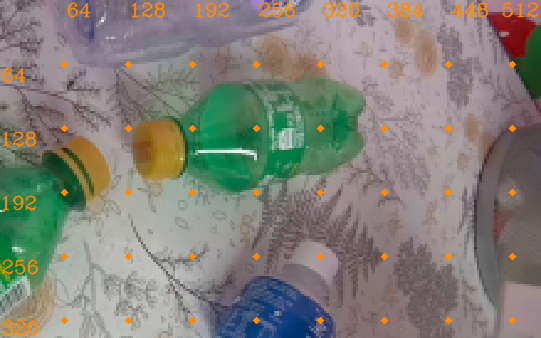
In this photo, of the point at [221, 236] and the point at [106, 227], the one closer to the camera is the point at [106, 227].
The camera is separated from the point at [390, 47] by 0.462 m.
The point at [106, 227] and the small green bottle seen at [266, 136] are 0.104 m apart.
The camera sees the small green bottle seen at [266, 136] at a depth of 0.258 m.
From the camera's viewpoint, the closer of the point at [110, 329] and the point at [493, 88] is the point at [110, 329].
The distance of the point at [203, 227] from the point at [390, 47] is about 0.260 m.
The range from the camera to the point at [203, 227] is 0.297 m.
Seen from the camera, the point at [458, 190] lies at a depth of 0.538 m.
